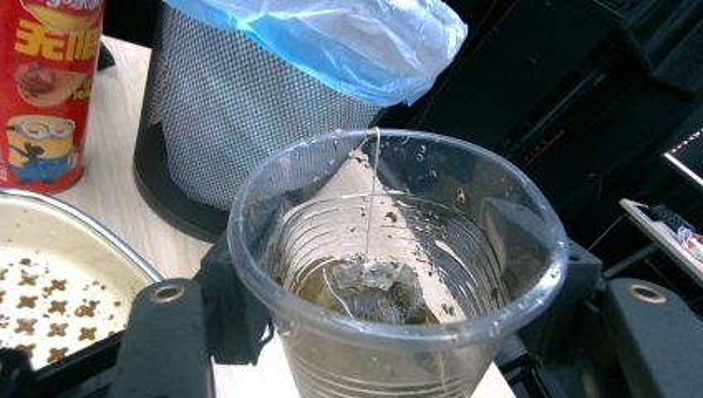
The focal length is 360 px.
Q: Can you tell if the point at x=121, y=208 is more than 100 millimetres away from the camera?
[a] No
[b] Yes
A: [b]
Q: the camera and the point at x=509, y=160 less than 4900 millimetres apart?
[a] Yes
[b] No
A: [a]
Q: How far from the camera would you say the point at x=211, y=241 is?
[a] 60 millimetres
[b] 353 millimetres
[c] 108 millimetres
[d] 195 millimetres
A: [b]
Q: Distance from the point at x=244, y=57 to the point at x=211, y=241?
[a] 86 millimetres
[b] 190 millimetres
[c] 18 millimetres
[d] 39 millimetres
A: [b]
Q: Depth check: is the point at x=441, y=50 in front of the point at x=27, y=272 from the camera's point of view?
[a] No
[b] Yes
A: [a]
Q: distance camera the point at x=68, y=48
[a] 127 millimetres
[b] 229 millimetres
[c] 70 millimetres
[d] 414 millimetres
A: [b]
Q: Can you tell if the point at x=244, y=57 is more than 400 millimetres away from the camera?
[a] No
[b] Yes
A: [a]
